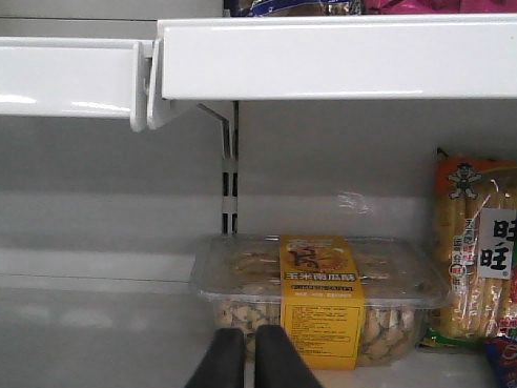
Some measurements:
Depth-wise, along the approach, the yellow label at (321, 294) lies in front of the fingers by 301mm.
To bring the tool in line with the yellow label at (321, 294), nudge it right.
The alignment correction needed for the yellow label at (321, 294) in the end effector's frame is 68mm to the right and 140mm down.
